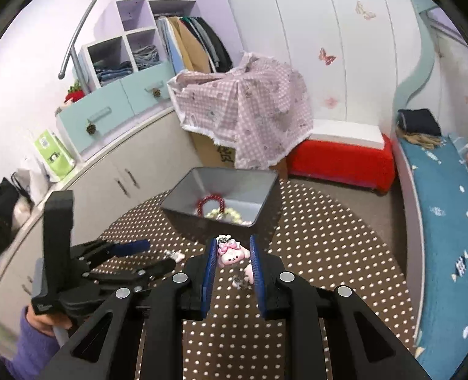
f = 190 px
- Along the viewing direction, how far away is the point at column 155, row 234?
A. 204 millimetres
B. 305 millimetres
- B. 305 millimetres
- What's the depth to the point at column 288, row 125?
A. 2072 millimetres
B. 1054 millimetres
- B. 1054 millimetres
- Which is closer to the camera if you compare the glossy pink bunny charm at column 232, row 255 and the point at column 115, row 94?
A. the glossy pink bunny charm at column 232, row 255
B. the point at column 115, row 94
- A. the glossy pink bunny charm at column 232, row 255
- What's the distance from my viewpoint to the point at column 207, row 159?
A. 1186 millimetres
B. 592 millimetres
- A. 1186 millimetres
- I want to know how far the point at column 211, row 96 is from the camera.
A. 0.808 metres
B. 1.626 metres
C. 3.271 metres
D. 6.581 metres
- A. 0.808 metres
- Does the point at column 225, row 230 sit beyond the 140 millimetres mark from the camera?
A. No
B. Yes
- B. Yes
